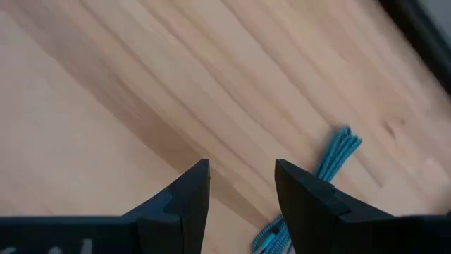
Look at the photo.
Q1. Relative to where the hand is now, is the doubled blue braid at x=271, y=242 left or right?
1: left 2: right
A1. 2

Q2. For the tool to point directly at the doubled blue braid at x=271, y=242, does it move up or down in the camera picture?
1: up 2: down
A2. 2

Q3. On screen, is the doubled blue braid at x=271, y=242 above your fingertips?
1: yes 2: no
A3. 2

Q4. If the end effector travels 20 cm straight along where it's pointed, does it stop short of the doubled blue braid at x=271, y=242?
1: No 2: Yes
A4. 1

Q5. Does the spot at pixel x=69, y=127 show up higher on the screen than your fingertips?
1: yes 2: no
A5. 1

